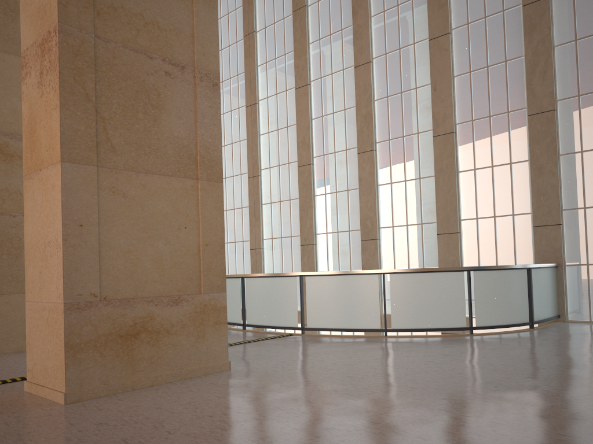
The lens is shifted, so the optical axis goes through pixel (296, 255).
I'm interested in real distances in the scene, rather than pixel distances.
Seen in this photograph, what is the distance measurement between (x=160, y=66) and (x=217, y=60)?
4.30 feet

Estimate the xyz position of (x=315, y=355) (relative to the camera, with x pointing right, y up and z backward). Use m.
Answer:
(0.41, -2.12, -10.83)

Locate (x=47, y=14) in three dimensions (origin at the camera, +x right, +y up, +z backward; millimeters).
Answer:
(-3779, 3665, -7786)

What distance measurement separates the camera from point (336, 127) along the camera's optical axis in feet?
70.5

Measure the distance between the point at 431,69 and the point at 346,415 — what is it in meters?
15.4

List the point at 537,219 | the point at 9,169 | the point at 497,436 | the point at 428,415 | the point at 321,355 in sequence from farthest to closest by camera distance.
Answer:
the point at 537,219 > the point at 9,169 > the point at 321,355 > the point at 428,415 > the point at 497,436

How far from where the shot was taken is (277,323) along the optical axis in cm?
1498

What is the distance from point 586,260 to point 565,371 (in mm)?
8014

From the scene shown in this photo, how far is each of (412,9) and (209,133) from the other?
13170mm

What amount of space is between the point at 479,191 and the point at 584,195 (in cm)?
322

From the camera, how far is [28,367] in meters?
8.33

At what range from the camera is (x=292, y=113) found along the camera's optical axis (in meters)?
23.2

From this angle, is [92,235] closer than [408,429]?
No

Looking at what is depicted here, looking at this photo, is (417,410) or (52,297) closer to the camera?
(417,410)

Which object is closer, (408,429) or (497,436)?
(497,436)

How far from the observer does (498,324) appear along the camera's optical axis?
1338cm

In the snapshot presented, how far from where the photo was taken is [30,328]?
8244 millimetres

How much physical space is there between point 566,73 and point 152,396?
15.0 meters

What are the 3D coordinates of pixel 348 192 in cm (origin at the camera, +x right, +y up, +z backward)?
(213, 258, -2102)

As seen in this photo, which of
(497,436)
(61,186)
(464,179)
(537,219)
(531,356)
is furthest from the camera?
(464,179)

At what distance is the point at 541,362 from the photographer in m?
9.29

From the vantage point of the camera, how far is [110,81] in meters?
8.14

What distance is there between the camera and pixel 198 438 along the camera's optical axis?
221 inches
